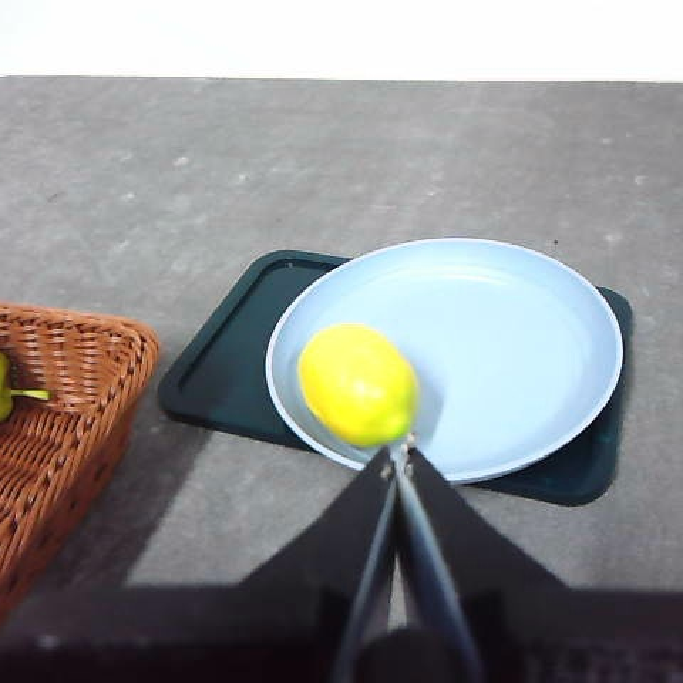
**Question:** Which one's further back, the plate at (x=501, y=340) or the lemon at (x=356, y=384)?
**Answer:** I'd go with the plate.

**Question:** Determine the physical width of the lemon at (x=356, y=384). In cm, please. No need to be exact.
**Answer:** I'd say 7 cm.

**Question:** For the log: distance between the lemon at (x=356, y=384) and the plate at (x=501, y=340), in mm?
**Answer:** The distance is about 117 mm.

